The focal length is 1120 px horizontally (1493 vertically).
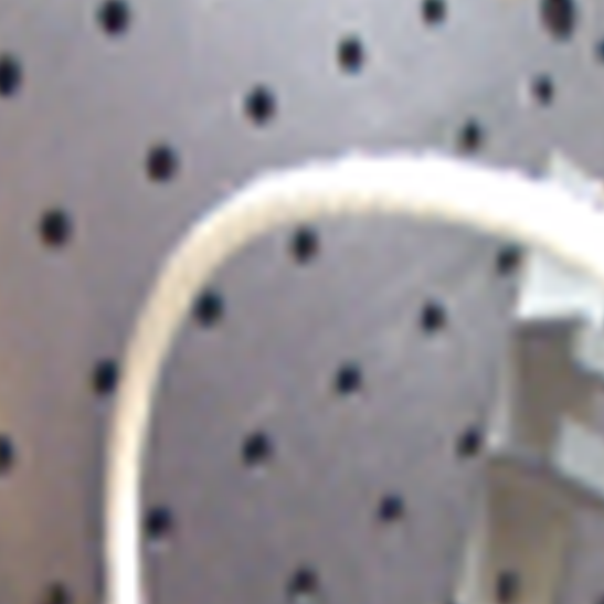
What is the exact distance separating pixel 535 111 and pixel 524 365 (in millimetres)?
50

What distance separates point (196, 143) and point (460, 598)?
0.101m

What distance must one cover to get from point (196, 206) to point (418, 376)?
2.45 inches

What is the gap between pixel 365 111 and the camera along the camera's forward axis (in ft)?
0.842

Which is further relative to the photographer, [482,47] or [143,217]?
[482,47]

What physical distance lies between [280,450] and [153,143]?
57 millimetres

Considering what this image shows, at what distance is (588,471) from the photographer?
0.245 m

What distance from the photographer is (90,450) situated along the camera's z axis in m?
0.224

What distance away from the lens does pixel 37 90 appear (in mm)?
221

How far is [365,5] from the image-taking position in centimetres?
25.7

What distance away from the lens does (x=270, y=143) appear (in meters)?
0.245

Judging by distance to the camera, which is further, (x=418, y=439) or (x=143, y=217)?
(x=418, y=439)

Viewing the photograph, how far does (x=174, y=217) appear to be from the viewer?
0.770ft

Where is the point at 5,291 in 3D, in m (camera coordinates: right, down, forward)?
(-0.059, -0.002, 0.217)

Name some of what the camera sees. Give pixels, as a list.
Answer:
- cable (132,418)

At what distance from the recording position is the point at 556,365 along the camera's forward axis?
10.75 inches

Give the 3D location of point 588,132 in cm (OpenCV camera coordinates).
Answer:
(7.5, -3.4, 28.8)

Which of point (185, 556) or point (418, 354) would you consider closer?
point (185, 556)
